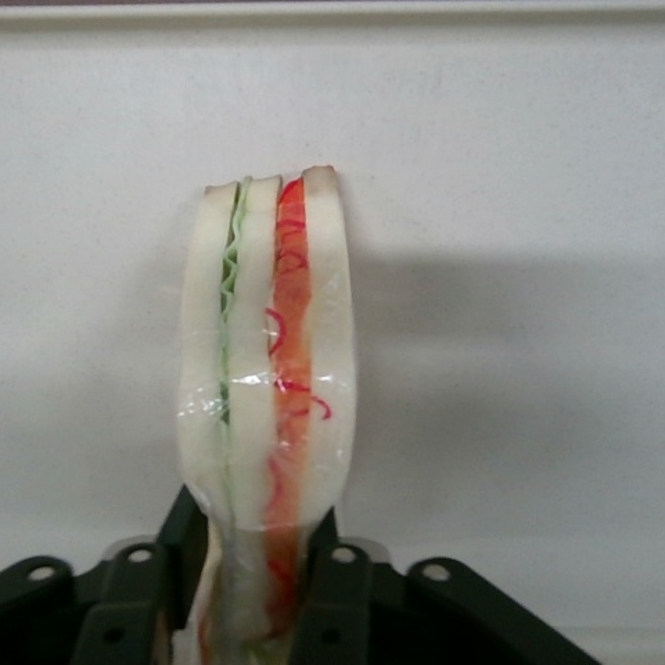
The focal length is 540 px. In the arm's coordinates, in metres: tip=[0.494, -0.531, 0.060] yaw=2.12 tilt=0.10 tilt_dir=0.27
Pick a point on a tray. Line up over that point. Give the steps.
Tray: pixel (534, 155)
Spot straight below the gripper: (259, 511)
Offset right in the image: about 0.093 m
Offset up in the image: about 0.105 m
Image right, in the arm's axes = (cos(yaw), sin(yaw)) = (cos(2.12), sin(2.12)) = (-0.522, 0.853)
Image up, in the arm's axes = (-sin(yaw), cos(yaw)) = (-0.853, -0.522)
Move = offset right * image right + offset up * image up = 0.093 * (-0.522, 0.853) + 0.105 * (-0.853, -0.522) = (-0.138, 0.025) m
Target = tip + move = (0.494, -0.531) + (-0.138, 0.025) = (0.356, -0.506) m
Distance to move = sqrt((-0.138)^2 + 0.025^2) = 0.140 m
Already lined up (within 0.02 m)? 0.140 >= 0.02, so no
